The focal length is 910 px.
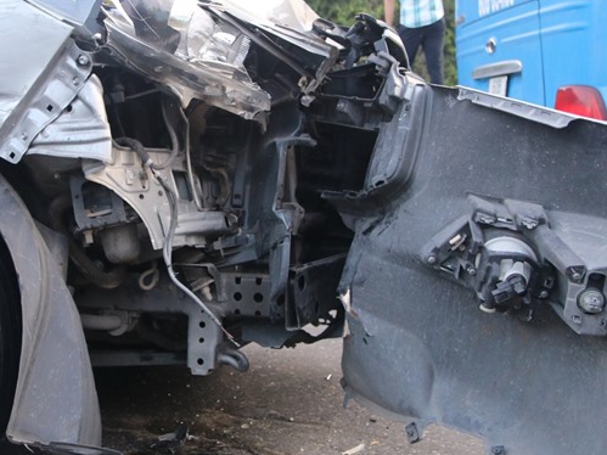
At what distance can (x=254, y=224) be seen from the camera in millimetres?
3034

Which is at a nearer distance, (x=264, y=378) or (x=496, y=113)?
(x=496, y=113)

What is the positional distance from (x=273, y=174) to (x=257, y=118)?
0.67ft

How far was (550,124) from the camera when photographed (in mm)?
2525

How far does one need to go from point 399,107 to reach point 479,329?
720 millimetres

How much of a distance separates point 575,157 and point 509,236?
270 millimetres

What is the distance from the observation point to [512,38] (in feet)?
19.9

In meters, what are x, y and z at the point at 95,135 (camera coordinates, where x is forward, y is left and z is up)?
(2.48, 0.58, 0.25)

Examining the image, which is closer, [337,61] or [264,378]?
[337,61]

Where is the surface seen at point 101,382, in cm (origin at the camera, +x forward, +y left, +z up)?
(391, 87, -67)

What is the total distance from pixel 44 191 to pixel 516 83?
402 centimetres

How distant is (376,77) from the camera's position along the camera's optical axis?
9.92 feet

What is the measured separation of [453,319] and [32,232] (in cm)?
123

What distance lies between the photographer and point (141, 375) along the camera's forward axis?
404cm

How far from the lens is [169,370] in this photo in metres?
4.14

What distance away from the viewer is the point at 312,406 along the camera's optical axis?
377 cm

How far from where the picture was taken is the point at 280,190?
2.99 metres

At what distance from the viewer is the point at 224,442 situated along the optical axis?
3335 mm

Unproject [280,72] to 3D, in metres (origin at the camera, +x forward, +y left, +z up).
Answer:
(2.97, 0.08, 0.51)

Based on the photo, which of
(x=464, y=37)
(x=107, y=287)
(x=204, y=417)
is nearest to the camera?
(x=107, y=287)

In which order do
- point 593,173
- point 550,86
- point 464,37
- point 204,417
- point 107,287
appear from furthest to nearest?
point 464,37
point 550,86
point 204,417
point 107,287
point 593,173

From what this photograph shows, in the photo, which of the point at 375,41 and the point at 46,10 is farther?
the point at 375,41

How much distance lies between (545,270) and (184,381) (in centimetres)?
200
